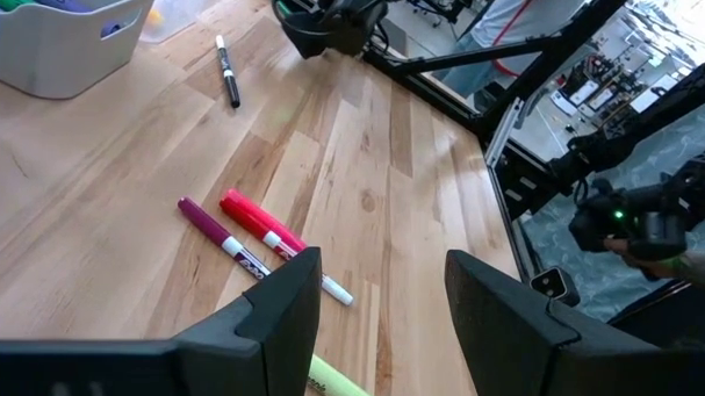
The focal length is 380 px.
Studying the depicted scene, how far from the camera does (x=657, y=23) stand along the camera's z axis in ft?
13.020

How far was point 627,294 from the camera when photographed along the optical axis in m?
2.277

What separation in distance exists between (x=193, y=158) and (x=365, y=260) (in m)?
0.190

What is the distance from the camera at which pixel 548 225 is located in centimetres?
316.8

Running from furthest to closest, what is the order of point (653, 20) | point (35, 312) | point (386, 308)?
point (653, 20), point (386, 308), point (35, 312)

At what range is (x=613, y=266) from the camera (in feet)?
8.038

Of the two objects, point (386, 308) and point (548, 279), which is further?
point (548, 279)

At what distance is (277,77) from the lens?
1.726ft

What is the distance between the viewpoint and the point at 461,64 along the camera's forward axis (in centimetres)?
76.1

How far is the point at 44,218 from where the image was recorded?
24.2 cm

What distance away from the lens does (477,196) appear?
0.637 metres

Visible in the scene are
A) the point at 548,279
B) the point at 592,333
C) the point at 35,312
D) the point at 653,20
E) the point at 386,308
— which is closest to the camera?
the point at 592,333

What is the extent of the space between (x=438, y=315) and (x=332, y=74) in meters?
0.436

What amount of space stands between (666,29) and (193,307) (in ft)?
17.637

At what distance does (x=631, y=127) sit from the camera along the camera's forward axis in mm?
788

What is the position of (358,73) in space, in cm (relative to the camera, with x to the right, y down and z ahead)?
(1.1, -23.3, 70.9)

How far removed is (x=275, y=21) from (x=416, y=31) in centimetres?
328.1

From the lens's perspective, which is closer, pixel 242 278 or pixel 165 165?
pixel 242 278

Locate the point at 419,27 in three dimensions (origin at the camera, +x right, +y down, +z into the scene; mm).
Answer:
(639, -1616, 3563)

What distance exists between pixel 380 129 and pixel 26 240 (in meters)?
0.465

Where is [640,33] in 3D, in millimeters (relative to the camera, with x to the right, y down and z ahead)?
(3128, -1790, 4028)

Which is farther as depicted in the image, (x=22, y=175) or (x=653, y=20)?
(x=653, y=20)

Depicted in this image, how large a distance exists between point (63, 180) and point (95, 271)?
0.076 metres
